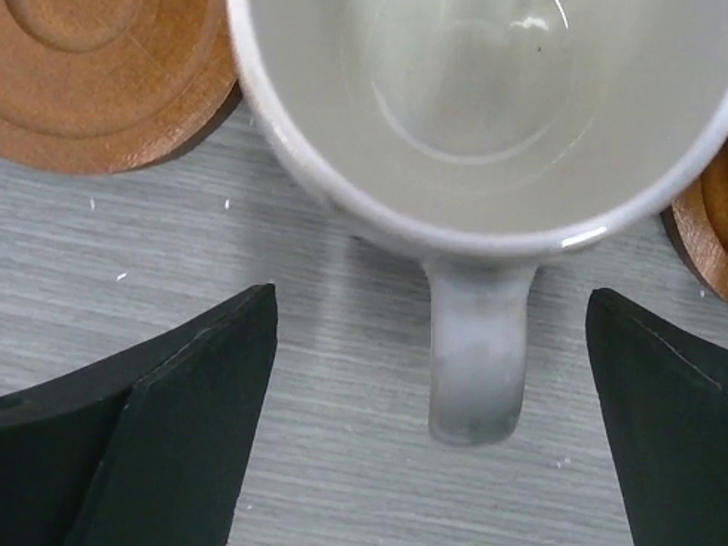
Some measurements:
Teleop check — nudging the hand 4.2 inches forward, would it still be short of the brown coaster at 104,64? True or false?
False
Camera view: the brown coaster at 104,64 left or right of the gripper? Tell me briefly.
Should be left.
